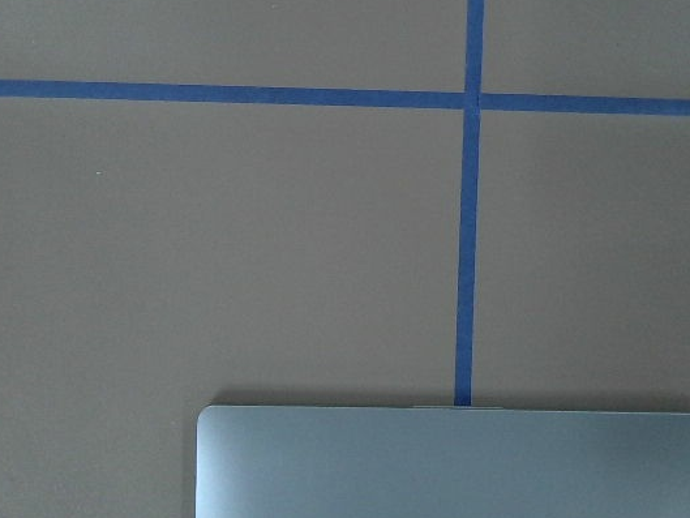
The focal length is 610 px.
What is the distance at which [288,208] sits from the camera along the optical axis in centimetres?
36.4

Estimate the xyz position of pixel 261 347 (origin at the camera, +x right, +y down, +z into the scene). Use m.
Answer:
(-0.051, 0.054, 0.369)

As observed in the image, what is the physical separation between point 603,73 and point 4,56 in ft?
1.180

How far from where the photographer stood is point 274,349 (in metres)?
0.369

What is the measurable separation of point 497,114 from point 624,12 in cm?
9.7

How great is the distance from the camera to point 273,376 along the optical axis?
37.0 centimetres

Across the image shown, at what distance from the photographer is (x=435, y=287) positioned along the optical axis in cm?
36.8

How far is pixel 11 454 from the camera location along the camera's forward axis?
1.216 feet

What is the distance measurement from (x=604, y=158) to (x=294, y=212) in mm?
189

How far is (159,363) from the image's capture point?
0.369 metres

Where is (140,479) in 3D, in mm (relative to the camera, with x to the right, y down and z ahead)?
(-125, 135, 372)

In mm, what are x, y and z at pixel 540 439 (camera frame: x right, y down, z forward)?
(116, 107, 363)

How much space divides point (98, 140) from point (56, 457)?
0.195 m

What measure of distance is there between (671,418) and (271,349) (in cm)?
24.1

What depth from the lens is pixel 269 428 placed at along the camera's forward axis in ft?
1.187

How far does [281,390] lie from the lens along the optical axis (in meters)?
0.370

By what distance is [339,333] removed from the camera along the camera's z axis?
369 mm

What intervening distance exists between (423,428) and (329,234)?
12.8 centimetres
